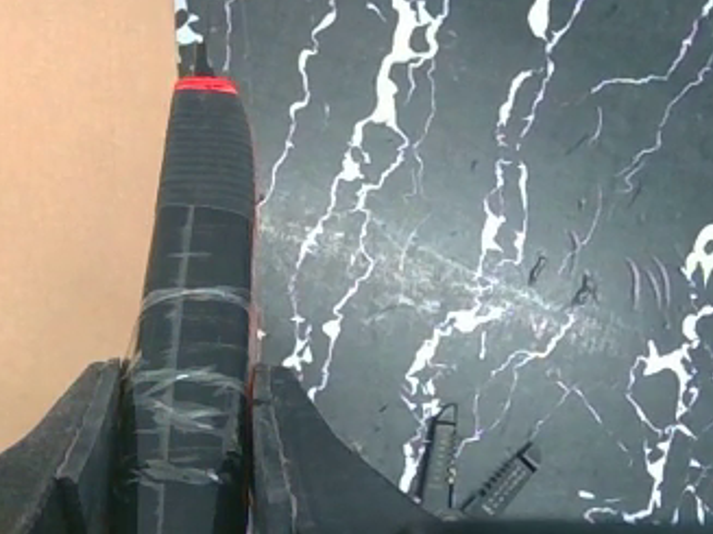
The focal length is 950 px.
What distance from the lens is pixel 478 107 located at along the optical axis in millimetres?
420

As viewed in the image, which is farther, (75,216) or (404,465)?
(404,465)

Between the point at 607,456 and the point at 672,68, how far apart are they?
0.168 meters

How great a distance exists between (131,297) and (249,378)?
215 millimetres

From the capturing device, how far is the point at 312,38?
41.9 cm

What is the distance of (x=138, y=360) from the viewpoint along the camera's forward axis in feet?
0.436

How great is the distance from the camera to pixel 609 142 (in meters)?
0.421

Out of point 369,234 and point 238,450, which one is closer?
point 238,450

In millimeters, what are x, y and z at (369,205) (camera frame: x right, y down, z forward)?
(4, -26, 412)

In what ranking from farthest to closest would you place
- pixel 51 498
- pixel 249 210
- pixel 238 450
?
pixel 249 210 → pixel 238 450 → pixel 51 498

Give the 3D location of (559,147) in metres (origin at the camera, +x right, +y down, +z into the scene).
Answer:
(0.085, -0.051, 0.420)

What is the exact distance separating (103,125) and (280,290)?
10.6cm

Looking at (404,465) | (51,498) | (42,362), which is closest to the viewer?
(51,498)

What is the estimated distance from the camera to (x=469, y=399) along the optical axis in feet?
1.330

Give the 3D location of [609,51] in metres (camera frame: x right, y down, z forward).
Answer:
(0.108, -0.093, 0.426)

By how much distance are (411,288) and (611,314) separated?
0.276 feet

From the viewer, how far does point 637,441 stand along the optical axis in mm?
407

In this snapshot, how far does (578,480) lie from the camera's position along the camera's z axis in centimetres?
40.4

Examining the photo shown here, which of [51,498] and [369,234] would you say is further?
[369,234]

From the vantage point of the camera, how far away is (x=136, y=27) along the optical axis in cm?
36.1

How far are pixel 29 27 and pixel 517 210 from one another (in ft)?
0.702

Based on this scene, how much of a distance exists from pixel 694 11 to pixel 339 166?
168 millimetres

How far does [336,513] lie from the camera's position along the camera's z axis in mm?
86
